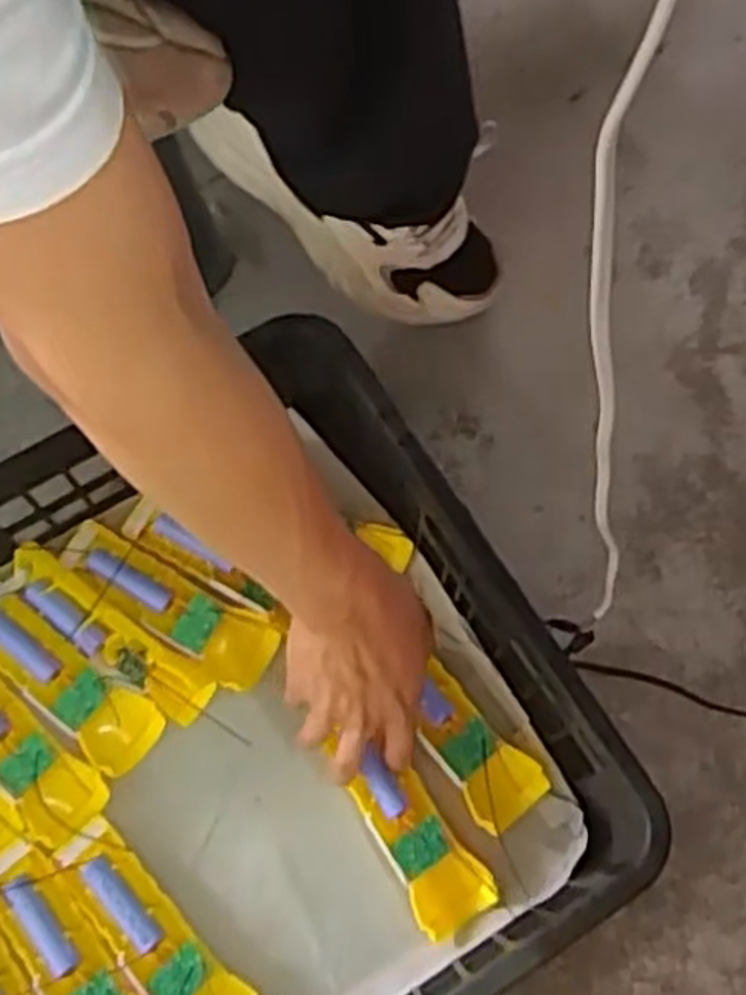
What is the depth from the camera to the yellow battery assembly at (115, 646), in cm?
68.7
